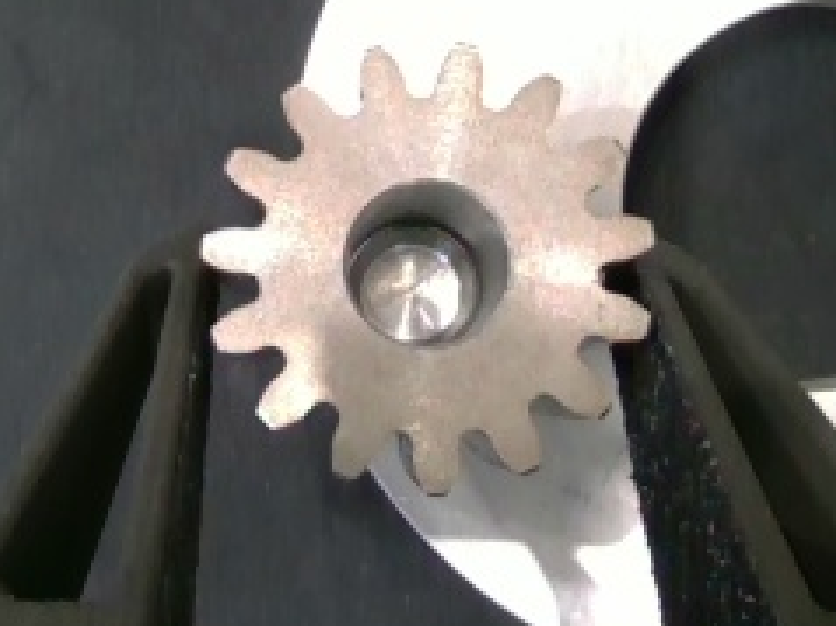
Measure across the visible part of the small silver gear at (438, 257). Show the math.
Actual span: about 3.7 cm
Edges: (271, 425), (553, 143)
Span in pixels = sqrt((553 - 271)^2 + (425 - 143)^2) = 399 px
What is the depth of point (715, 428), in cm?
9.1
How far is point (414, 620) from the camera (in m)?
0.167
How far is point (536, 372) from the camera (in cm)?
10.4
